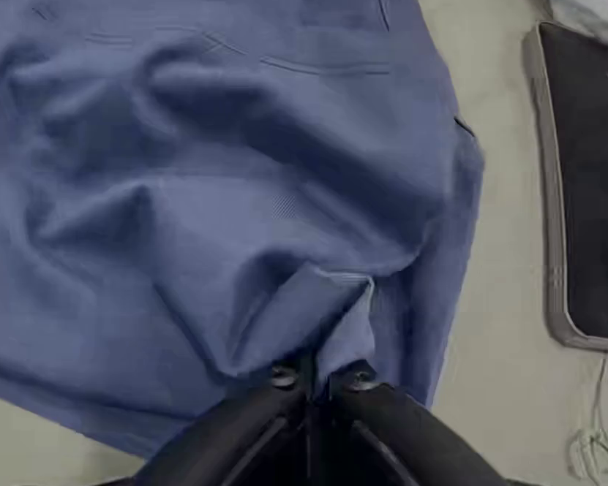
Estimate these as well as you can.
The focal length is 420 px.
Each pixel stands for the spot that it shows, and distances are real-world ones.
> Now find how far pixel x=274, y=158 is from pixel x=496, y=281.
88 millimetres
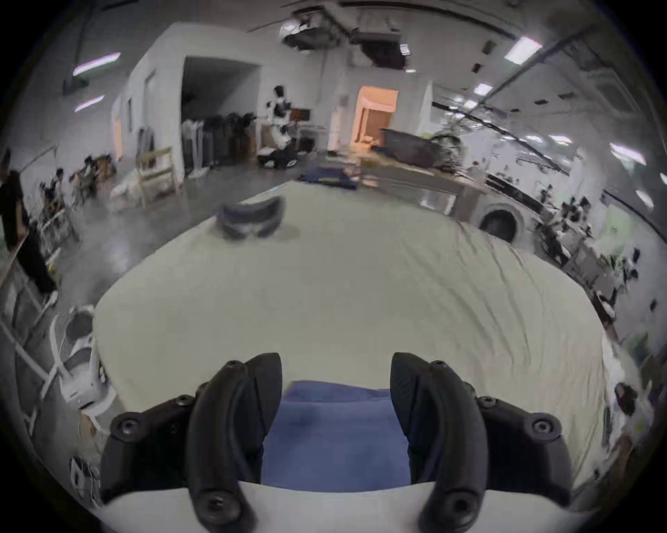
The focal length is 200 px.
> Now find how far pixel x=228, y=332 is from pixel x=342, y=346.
177 millimetres
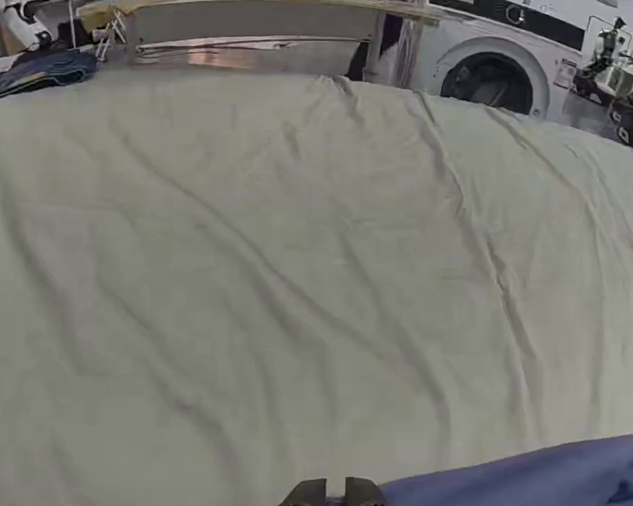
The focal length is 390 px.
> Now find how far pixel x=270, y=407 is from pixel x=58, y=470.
125 millimetres
